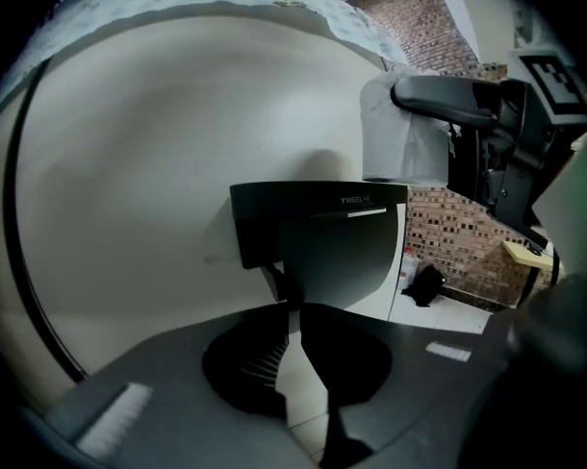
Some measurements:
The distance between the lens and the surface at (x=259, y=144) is 160 mm.
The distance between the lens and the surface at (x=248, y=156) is 157 mm.
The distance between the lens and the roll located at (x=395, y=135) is 93 mm.
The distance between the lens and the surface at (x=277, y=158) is 172 mm.
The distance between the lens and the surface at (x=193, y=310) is 147 mm.
